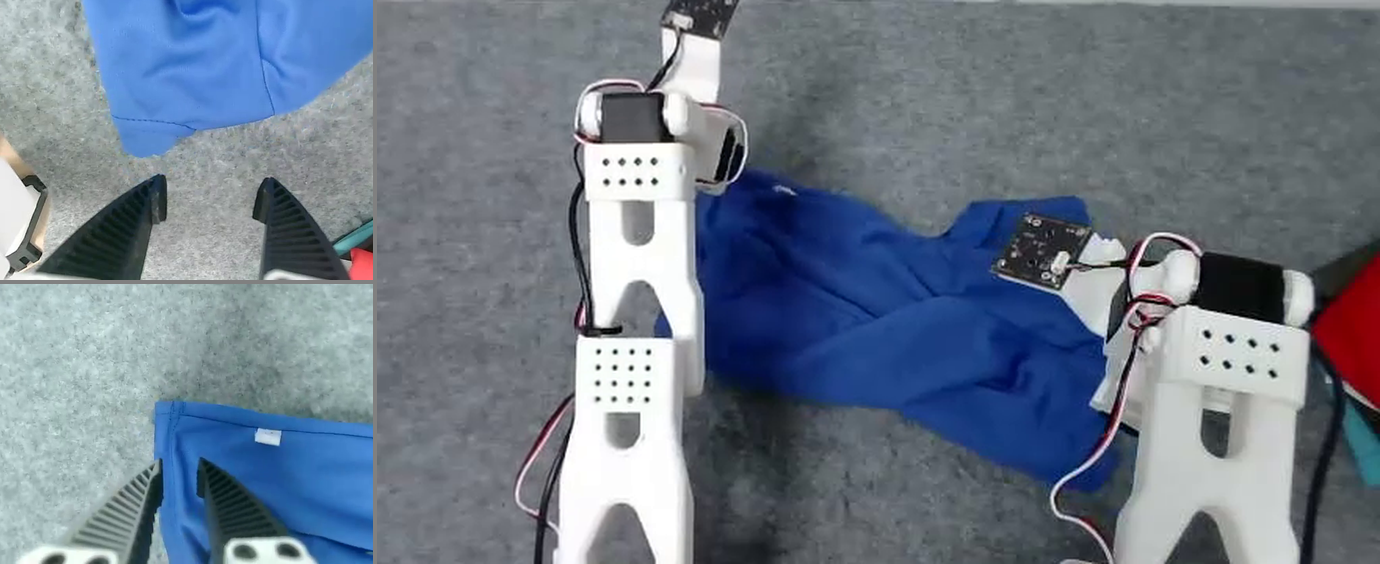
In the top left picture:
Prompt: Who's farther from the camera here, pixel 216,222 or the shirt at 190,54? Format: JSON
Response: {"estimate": "pixel 216,222"}

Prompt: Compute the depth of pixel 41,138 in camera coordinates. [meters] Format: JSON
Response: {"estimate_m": 0.204}

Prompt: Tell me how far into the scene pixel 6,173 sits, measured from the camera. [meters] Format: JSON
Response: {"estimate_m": 0.183}

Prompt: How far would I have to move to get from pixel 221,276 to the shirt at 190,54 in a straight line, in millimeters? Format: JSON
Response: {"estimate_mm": 190}

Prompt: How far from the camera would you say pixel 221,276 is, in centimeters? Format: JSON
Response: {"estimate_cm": 26.5}

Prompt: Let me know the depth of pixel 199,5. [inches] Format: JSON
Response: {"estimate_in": 6.8}

